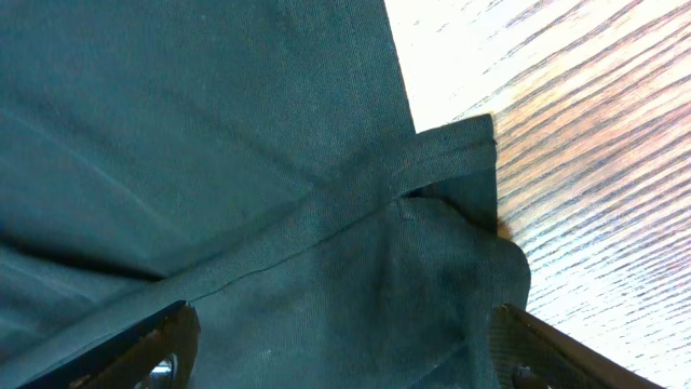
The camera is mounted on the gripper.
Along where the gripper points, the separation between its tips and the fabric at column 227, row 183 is 10.4 centimetres.
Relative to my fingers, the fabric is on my left.
